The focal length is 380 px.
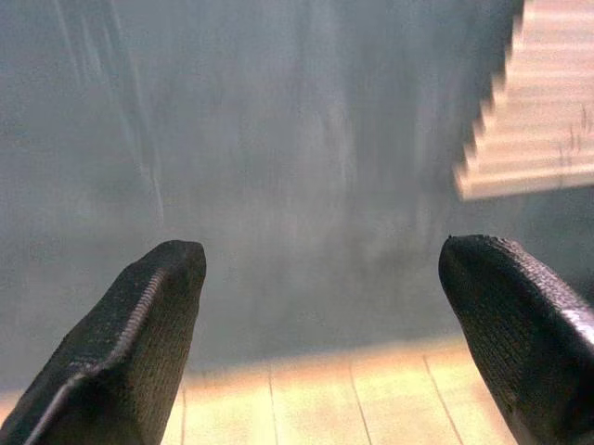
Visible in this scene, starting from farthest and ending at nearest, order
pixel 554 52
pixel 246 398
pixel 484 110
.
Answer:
1. pixel 246 398
2. pixel 484 110
3. pixel 554 52

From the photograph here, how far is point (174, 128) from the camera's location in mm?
419

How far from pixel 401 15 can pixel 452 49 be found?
7.0 cm

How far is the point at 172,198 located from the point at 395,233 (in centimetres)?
32.9

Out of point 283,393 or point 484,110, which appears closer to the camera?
point 484,110

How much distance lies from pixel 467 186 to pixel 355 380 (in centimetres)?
53.9

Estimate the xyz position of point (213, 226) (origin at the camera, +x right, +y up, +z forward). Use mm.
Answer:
(-119, -6, 524)

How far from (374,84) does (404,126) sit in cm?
6.8

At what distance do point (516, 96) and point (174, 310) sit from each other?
0.46m

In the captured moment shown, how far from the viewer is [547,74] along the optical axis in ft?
1.29

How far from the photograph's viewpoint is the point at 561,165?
0.48 m

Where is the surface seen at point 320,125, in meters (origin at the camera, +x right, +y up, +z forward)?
(0.026, 0.112, 0.436)

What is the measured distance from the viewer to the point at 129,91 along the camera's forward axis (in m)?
0.39

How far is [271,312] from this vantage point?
27.36 inches

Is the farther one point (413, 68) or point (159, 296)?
point (413, 68)

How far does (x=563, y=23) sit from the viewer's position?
0.36m

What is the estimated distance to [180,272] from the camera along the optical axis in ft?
0.27

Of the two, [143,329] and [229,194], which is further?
[229,194]

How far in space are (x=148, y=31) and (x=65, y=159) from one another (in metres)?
0.18

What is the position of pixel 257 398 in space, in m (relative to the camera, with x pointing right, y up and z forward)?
(-0.089, -0.382, 0.810)

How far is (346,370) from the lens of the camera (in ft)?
2.84

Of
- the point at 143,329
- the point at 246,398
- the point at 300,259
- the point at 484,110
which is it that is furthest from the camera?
the point at 246,398

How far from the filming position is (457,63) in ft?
1.32
